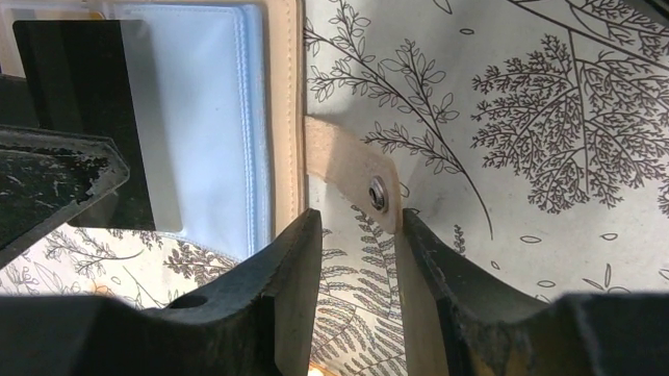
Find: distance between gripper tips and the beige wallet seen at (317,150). 1.1 inches
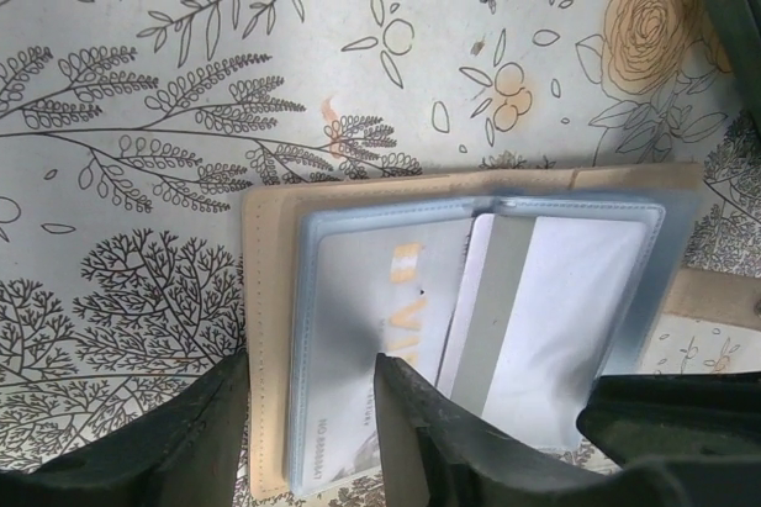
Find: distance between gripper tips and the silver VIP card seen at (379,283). 1.2 inches
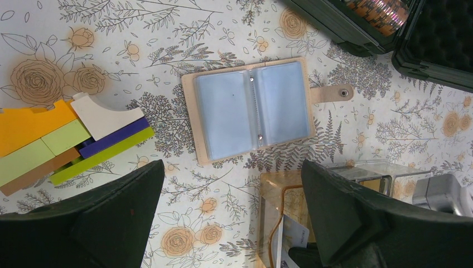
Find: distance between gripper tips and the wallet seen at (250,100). 5.8 inches
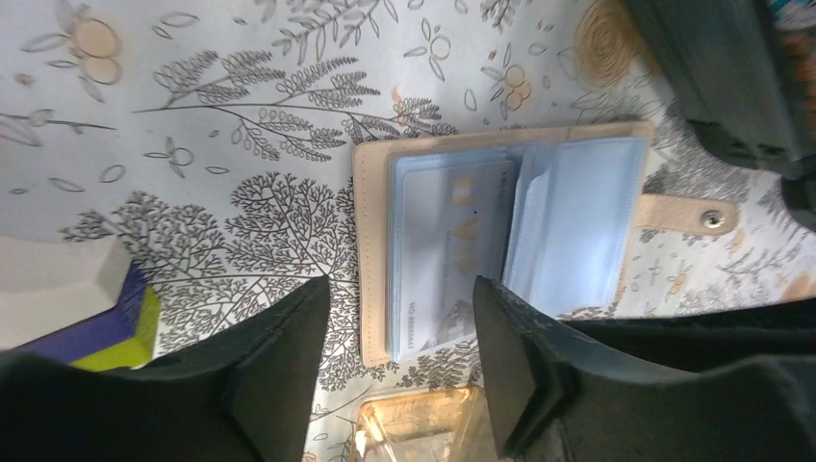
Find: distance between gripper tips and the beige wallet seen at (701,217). 7.2 inches
